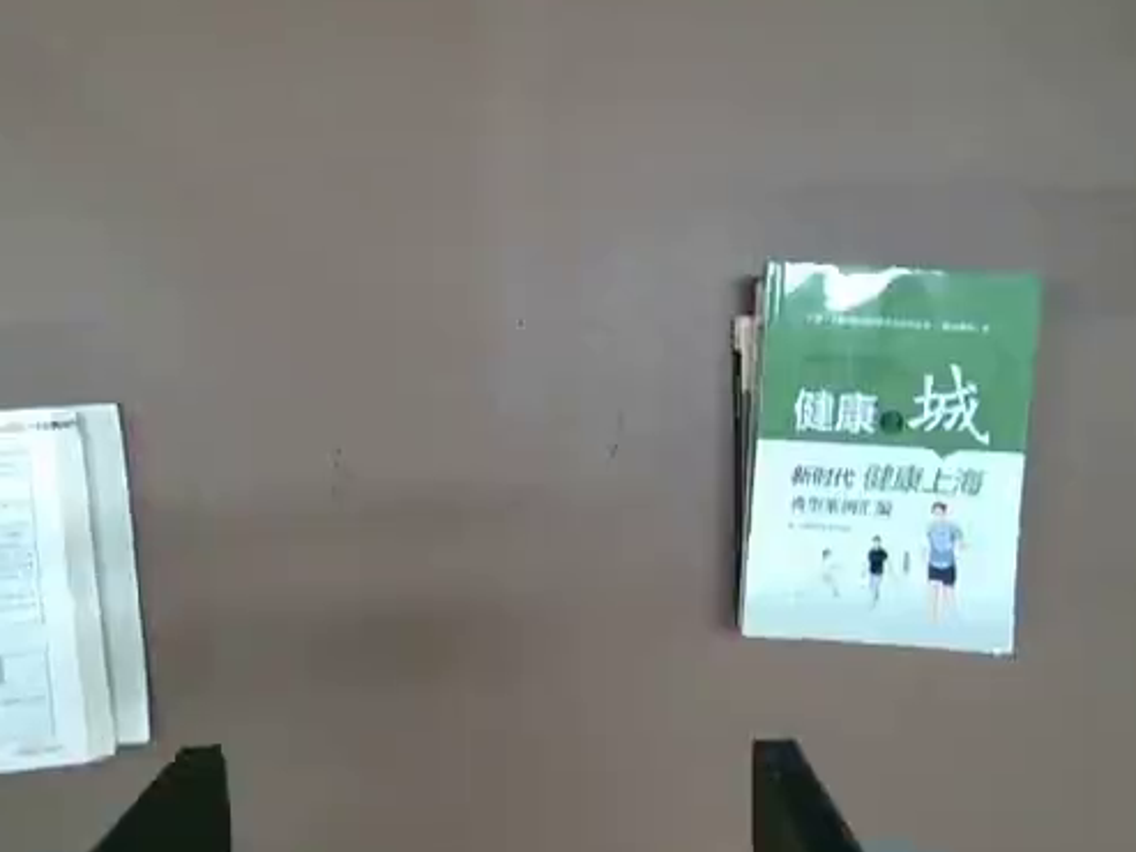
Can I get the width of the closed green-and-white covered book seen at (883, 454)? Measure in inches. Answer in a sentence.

The true width of the closed green-and-white covered book seen at (883, 454) is 7.1in.

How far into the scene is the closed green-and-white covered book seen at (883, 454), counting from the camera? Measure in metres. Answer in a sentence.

The distance between the lens and the closed green-and-white covered book seen at (883, 454) is 0.565m.

